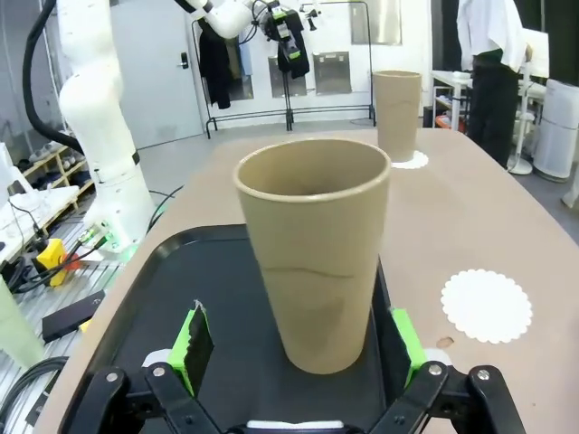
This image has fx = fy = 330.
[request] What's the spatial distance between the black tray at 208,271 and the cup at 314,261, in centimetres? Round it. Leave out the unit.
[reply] 22
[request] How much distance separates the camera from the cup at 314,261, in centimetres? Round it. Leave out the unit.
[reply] 16
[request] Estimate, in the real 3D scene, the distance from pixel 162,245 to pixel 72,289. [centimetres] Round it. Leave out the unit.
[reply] 37
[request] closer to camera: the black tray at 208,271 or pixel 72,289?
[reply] black tray at 208,271
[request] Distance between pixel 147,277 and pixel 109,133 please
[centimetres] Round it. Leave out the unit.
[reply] 35
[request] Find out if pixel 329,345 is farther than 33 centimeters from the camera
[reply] no
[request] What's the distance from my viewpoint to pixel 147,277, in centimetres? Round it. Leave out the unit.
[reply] 34
